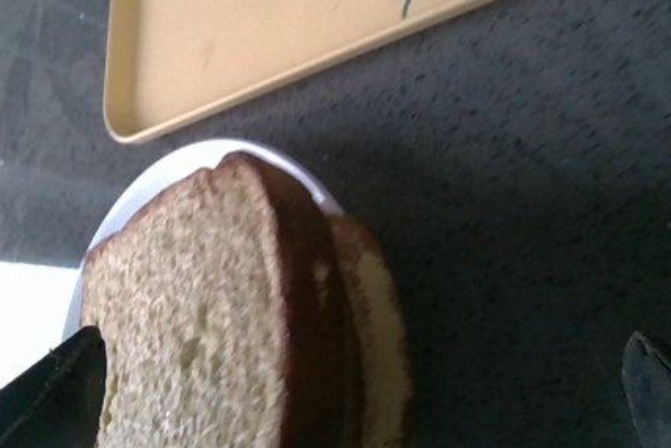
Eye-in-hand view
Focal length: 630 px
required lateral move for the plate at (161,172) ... Left
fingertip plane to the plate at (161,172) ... 17 cm
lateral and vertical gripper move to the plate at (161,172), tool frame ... 8 cm left; 6 cm down
